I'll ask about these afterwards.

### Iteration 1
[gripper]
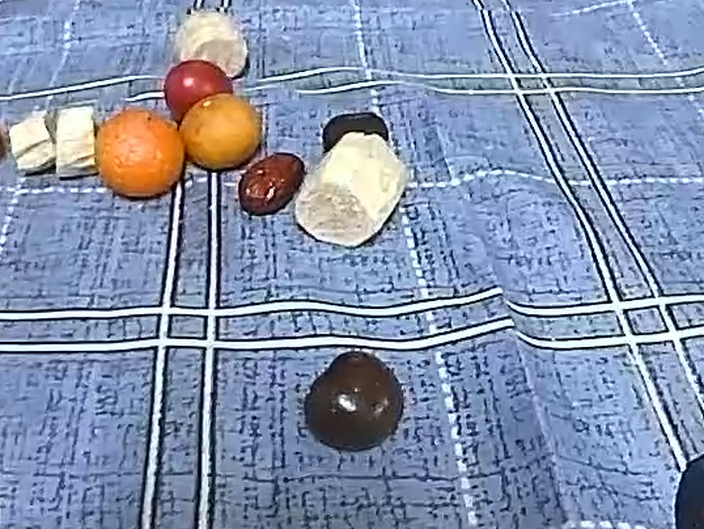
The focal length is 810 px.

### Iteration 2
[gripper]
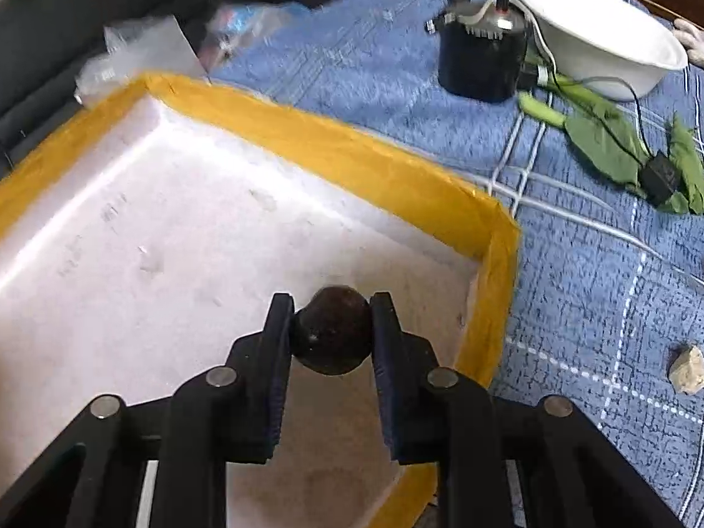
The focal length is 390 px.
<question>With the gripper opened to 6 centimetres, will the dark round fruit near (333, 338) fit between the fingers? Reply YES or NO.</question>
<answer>YES</answer>
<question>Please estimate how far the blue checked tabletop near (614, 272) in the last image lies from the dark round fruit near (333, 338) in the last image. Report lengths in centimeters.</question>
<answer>14.1 centimetres</answer>
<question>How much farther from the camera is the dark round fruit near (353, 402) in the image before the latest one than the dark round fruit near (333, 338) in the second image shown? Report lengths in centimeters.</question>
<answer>11.2 centimetres</answer>
